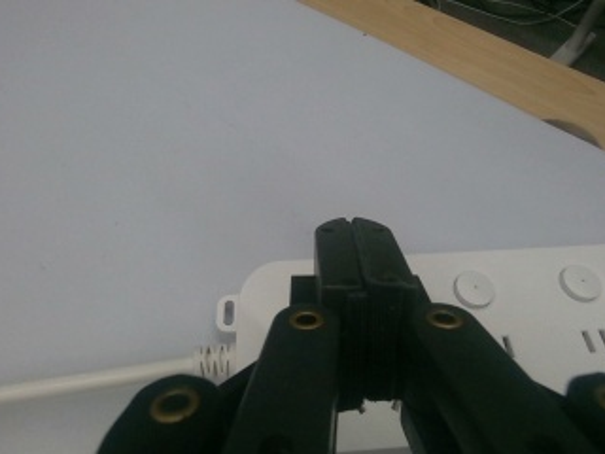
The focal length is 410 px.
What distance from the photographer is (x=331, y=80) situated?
270 millimetres

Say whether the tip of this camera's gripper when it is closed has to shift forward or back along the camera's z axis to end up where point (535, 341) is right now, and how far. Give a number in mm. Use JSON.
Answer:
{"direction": "forward", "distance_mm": 32}

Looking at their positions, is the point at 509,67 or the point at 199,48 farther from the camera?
the point at 509,67

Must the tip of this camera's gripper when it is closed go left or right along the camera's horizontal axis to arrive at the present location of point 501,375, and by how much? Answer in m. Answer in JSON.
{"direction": "right", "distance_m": 0.019}

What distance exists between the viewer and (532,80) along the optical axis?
0.302 meters

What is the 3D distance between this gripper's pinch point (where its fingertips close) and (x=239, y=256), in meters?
0.094

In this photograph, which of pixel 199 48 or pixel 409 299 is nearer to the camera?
pixel 409 299

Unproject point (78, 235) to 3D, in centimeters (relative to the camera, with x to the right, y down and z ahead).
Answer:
(-11.0, 0.4, 20.1)

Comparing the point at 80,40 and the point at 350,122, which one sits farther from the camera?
the point at 80,40

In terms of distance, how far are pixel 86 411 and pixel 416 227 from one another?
0.167m

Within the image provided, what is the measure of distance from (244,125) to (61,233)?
0.114 m

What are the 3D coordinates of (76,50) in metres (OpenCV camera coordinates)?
(-0.155, -0.122, 0.281)

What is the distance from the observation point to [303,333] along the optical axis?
0.067 meters

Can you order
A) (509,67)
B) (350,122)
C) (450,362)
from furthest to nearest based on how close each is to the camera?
(509,67) > (350,122) > (450,362)

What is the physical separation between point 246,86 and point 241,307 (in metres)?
0.167

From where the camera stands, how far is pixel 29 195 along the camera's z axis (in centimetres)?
21.3

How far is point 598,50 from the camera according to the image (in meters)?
1.500

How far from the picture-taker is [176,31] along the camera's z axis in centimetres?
29.6

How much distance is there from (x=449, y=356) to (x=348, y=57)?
261 millimetres

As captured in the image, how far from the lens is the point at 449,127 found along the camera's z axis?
248mm

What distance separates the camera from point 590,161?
235 millimetres

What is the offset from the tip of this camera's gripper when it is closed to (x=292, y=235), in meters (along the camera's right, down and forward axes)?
(-0.014, -0.002, 0.092)

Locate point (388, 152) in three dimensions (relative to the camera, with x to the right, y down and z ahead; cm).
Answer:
(5.0, -4.3, 23.6)

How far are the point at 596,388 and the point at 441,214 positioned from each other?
16.4 cm

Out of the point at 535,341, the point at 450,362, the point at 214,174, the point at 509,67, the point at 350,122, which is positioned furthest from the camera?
the point at 509,67

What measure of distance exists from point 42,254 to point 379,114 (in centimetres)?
19.8

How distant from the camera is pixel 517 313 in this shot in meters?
0.150
